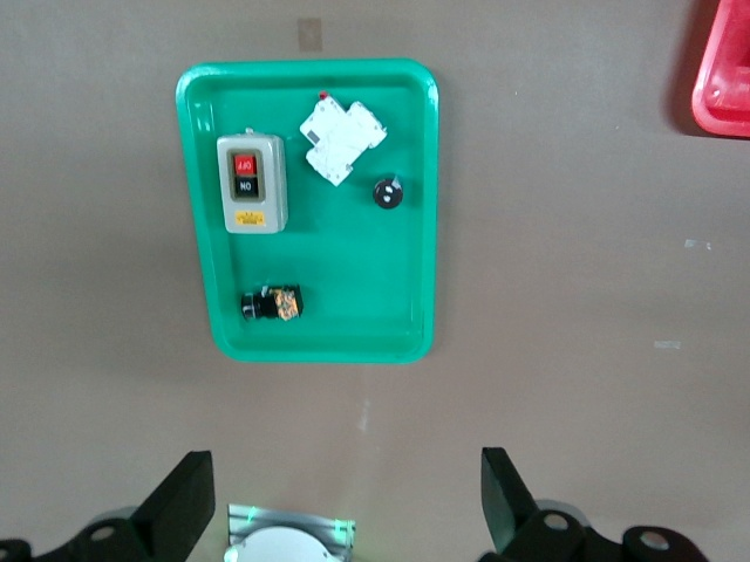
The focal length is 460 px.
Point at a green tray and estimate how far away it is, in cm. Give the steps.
Location: (360, 258)
Edges: (307, 61), (307, 361)
Size in the image = 361 − 61 = 300 px
Physical size ≈ 32.8 cm
Depth = focal length × physical size ÷ size in the image = 460 × 32.8 ÷ 300 = 50.3 cm
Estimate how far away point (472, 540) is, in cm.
67.2
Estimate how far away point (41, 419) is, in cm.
63.2
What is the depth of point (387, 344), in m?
0.550
